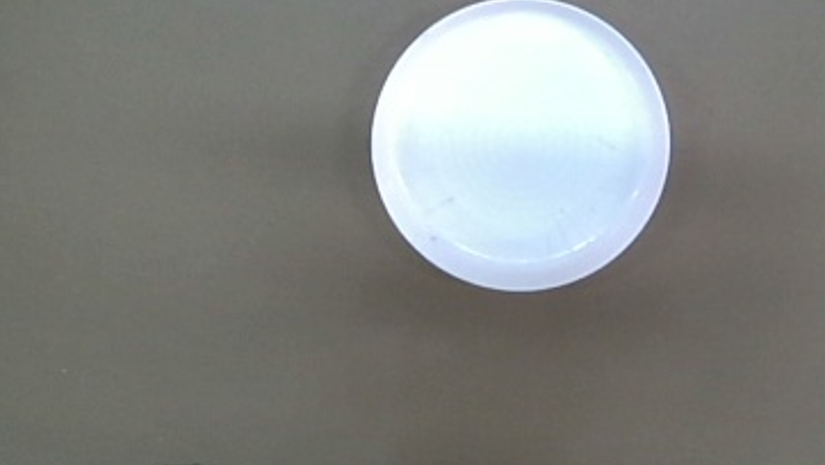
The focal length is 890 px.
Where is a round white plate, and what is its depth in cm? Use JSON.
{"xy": [520, 133], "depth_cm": 56.0}
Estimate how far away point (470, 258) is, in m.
0.57
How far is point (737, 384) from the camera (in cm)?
59.4
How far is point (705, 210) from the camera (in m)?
0.57
